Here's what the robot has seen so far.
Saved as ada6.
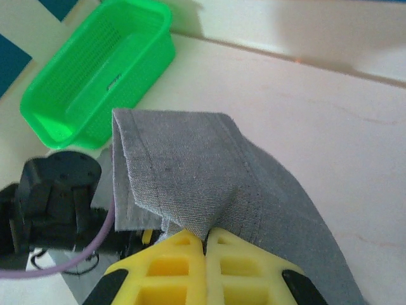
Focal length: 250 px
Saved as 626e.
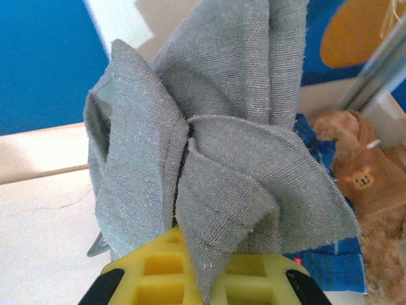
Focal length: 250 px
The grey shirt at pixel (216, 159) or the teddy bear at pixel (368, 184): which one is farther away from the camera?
the teddy bear
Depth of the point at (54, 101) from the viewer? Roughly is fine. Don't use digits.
thirty-three centimetres
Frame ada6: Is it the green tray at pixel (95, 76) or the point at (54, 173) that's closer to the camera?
the point at (54, 173)
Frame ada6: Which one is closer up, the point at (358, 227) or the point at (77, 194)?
the point at (77, 194)
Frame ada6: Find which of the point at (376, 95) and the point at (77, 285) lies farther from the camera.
the point at (77, 285)
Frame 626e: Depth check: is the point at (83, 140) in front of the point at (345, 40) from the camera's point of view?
no
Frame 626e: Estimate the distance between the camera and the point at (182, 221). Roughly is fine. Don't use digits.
seven centimetres
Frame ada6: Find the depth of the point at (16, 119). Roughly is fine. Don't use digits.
sixty centimetres
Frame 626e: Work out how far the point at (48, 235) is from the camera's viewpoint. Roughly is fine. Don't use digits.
forty-two centimetres
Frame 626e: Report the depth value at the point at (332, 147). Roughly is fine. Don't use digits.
thirty-four centimetres
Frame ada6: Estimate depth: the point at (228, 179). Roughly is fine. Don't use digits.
ten centimetres
